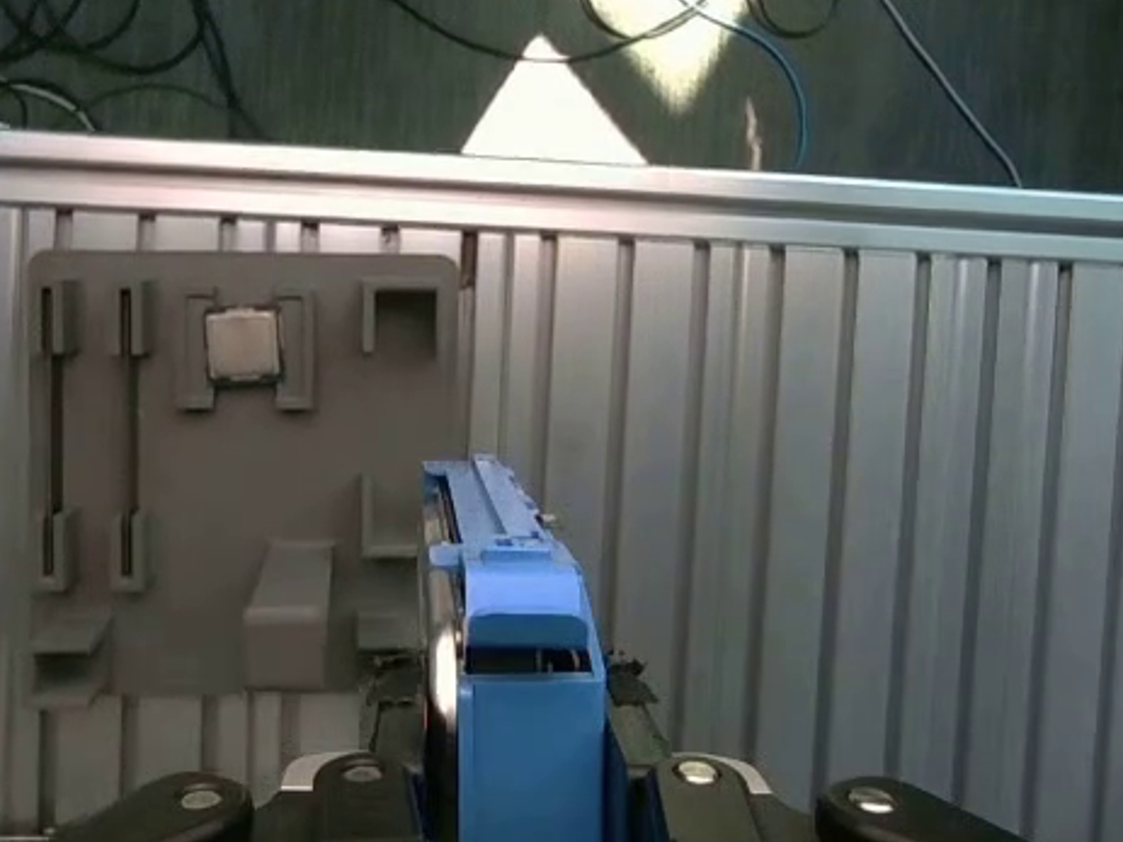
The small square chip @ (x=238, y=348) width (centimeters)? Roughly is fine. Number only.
3

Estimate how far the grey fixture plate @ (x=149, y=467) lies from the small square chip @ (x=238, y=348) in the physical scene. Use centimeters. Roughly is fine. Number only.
7

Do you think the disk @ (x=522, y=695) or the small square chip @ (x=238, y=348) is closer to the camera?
disk

